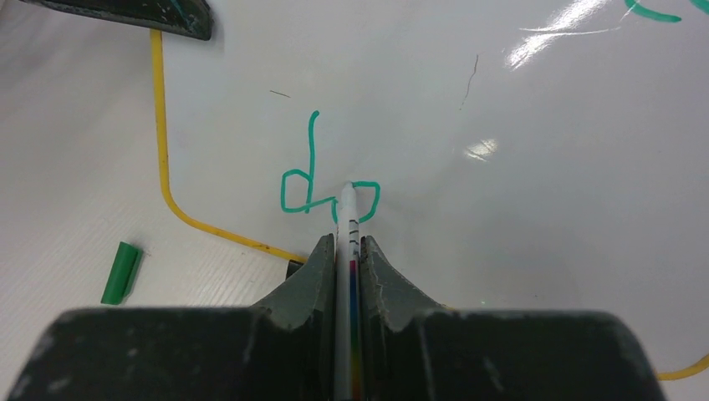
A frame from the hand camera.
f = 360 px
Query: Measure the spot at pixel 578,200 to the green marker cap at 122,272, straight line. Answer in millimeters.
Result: 283 millimeters
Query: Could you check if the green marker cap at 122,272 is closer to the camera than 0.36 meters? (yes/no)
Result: yes
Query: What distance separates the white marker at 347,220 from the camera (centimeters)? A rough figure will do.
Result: 16 centimeters
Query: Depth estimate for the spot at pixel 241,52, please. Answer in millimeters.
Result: 182 millimeters
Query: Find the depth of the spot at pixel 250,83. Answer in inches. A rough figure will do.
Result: 7 inches
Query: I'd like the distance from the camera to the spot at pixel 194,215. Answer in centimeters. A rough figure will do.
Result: 25 centimeters
